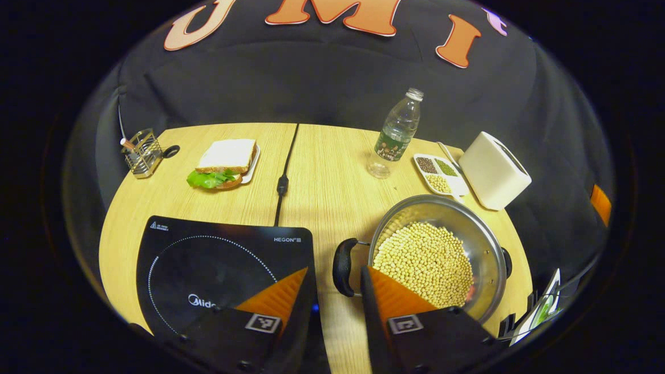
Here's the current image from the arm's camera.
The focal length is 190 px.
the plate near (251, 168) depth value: 0.326 metres
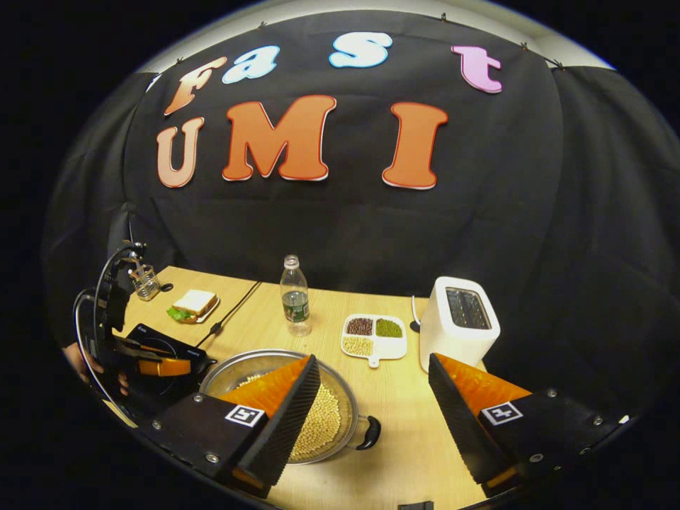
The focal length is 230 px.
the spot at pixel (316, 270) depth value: 0.851 metres
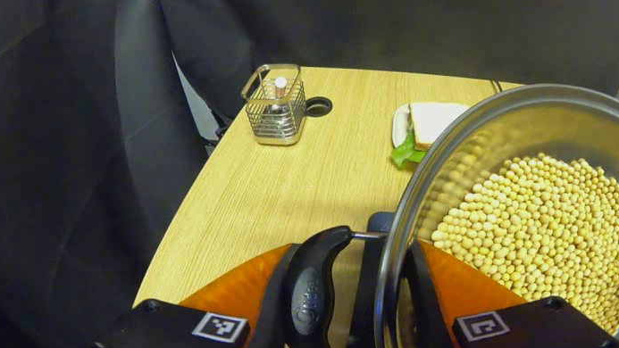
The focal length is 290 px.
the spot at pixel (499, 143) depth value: 0.165 metres
